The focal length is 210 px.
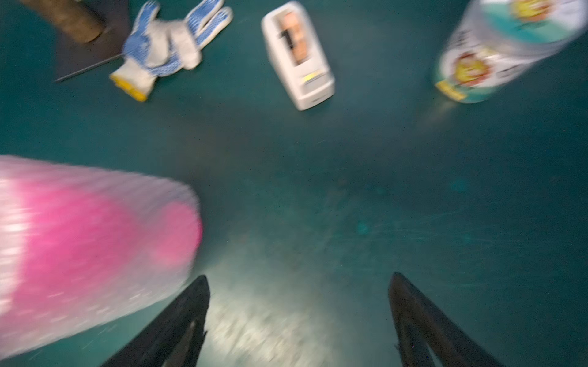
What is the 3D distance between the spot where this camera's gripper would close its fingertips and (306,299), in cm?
15.2

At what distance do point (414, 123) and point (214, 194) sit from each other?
275mm

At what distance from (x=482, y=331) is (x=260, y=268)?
0.760 ft

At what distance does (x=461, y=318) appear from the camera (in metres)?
0.208

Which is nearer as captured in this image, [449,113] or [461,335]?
[461,335]

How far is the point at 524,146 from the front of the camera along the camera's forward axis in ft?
0.804

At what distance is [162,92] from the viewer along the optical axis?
1.070 feet

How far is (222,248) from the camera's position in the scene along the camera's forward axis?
0.250 meters

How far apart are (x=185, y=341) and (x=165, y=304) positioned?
205 mm

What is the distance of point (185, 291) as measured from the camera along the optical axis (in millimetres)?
82

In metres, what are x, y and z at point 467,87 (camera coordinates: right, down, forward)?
(0.207, -0.097, 0.243)

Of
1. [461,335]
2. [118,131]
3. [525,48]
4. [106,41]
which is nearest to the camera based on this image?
[461,335]

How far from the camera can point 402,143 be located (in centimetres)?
26.3

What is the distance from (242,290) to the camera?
0.235m

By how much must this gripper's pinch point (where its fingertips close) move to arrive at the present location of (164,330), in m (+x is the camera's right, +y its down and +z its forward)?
(-0.042, -0.004, -0.029)

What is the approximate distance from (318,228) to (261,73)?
0.230 metres

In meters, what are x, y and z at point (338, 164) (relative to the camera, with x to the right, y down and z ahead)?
(0.059, -0.014, 0.264)

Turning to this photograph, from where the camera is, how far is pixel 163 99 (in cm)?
32.2

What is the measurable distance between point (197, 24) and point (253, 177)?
10.50 inches

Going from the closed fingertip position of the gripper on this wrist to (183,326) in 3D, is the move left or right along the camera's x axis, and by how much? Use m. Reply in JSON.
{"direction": "left", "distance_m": 0.041}

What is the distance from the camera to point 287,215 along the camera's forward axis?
0.253 metres

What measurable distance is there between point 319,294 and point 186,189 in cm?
20.0

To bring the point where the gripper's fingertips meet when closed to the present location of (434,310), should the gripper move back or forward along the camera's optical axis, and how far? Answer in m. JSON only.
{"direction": "back", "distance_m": 0.023}

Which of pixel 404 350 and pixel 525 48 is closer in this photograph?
pixel 404 350

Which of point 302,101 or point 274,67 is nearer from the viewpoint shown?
point 302,101

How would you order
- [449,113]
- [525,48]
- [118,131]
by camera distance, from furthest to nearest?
1. [118,131]
2. [449,113]
3. [525,48]

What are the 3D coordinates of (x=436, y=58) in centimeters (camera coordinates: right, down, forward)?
(20.2, -15.4, 28.9)
